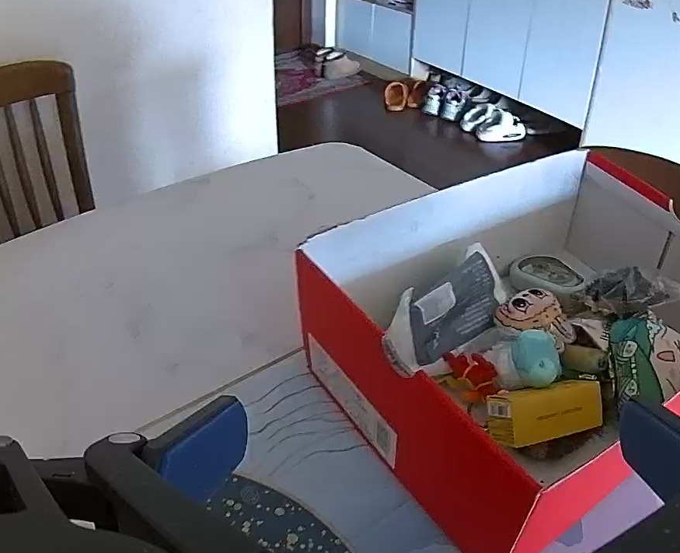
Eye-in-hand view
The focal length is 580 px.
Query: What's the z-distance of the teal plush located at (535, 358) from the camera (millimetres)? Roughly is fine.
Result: Maybe 344 millimeters.
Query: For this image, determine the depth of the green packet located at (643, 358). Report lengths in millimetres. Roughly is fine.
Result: 337 millimeters, roughly.
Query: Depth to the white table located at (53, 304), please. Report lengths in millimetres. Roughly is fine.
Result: It's about 471 millimeters away.
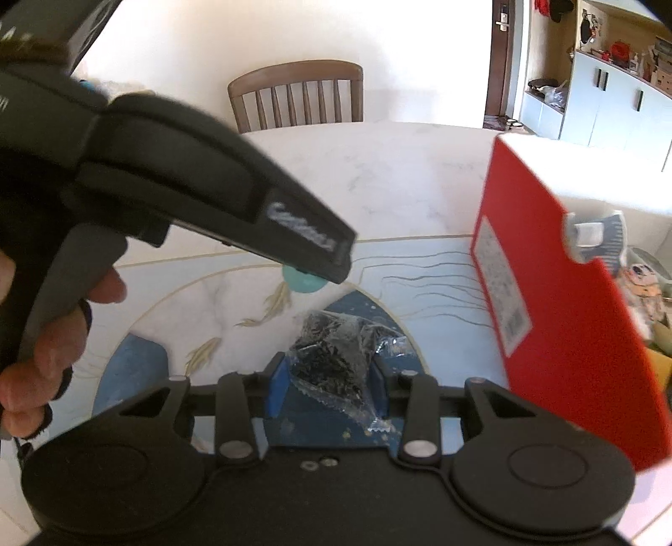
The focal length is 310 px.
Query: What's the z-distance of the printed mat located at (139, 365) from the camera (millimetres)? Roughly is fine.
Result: Maybe 207 millimeters.
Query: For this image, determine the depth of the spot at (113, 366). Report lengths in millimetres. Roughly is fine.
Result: 206 millimeters, roughly.
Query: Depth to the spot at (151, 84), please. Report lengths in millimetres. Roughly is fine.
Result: It's about 876 millimeters away.
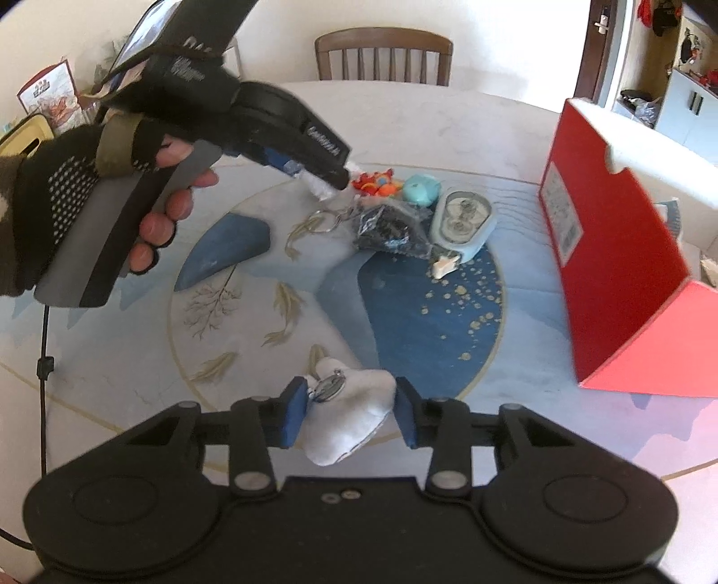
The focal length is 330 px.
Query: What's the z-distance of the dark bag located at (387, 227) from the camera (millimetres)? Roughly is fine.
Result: Maybe 219 millimeters.
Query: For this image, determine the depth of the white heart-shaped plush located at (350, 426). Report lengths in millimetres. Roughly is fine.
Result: 125 millimeters, roughly.
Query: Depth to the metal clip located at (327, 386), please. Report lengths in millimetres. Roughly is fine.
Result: It's about 136 millimeters away.
